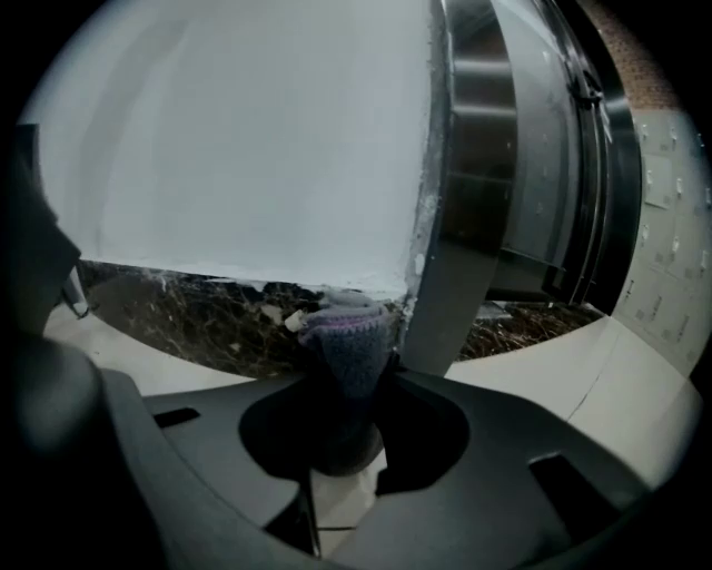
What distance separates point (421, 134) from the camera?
107 millimetres

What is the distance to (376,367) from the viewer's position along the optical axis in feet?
0.270

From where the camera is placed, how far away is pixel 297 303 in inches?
4.83

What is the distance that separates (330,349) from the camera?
0.256ft

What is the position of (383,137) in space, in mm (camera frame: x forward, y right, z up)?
(108, 21, 112)

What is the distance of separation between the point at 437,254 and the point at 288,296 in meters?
0.114

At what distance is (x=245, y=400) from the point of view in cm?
4.7

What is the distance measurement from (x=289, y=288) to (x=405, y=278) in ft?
0.301

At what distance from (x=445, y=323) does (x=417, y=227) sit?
0.086 m

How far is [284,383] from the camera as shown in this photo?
0.211ft

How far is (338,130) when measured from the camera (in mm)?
104

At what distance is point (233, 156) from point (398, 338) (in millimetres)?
208

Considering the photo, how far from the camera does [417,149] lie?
0.111 m

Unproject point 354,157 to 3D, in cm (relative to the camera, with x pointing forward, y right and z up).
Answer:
(11.1, -0.2, 9.2)

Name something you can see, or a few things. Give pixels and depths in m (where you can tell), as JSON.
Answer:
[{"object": "purple-grey cloth", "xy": [347, 340], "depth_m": 0.077}, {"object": "dark marbled baseboard", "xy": [213, 313]}, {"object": "white wall", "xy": [257, 146], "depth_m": 0.100}]
